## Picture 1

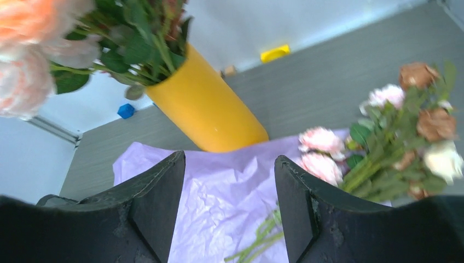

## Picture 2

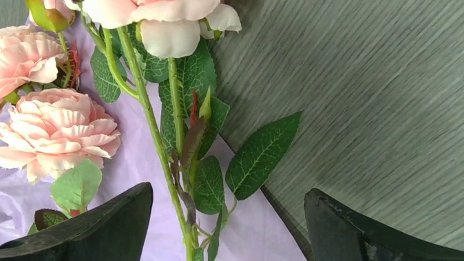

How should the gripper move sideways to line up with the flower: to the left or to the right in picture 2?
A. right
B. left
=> B
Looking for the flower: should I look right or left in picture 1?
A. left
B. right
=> B
